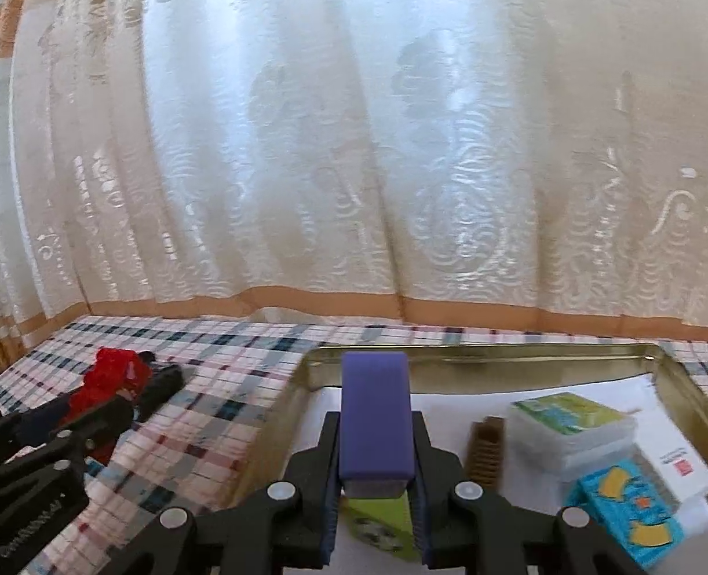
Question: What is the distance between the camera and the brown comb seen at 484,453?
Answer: 18.3 cm.

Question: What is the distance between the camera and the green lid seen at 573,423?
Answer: 15.1 cm.

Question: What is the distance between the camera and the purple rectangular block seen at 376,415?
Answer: 9.1 cm.

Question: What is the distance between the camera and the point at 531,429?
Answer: 17.4 cm.

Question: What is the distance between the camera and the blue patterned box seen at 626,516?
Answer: 10.4 cm.

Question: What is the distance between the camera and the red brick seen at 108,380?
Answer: 15.4 cm.

